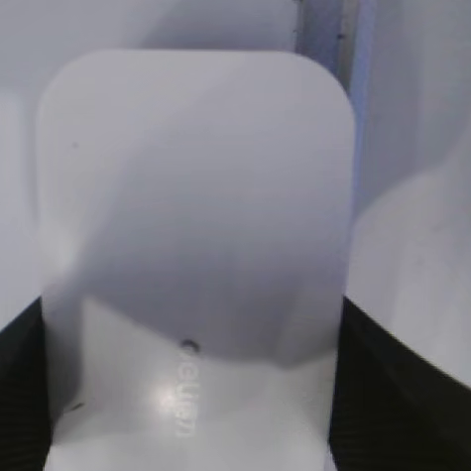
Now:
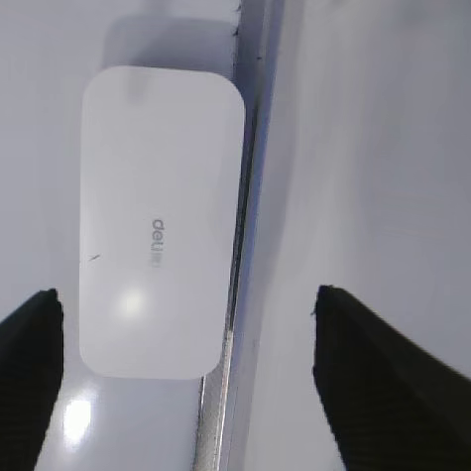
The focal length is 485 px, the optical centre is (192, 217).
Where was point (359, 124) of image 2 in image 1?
out of view
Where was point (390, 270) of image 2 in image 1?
out of view
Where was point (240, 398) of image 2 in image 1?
out of view
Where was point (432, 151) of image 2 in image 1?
out of view
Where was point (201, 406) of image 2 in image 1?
out of view
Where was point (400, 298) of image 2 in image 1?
out of view
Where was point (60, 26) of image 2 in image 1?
out of view
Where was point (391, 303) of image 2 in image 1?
out of view
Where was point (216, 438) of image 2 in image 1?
out of view
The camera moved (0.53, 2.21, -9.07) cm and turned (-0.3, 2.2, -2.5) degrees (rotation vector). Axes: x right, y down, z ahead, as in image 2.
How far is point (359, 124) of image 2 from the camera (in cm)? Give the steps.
In image 1: out of view, so can't triangulate
Depth: about 22.4 cm
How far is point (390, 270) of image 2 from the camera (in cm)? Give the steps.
In image 1: out of view, so can't triangulate
Depth: about 24.3 cm
